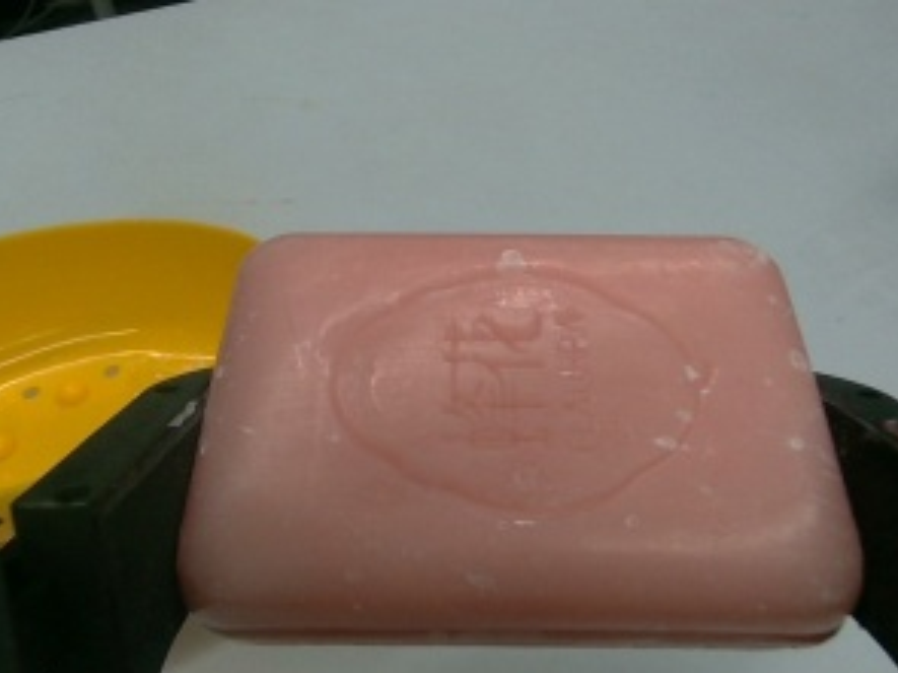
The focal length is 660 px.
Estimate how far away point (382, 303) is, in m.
0.076
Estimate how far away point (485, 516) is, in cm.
6.5
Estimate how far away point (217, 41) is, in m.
0.336
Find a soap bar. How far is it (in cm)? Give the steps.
Pixel: (515, 461)
Edges: (203, 436), (830, 442)
Span in the image = sqrt((830 - 203)**2 + (442 - 436)**2) = 627 px
True span ~ 6.7 cm
Distance from the camera = focal length * true span / span in the image = 660 * 6.7 / 627 = 7.1 cm
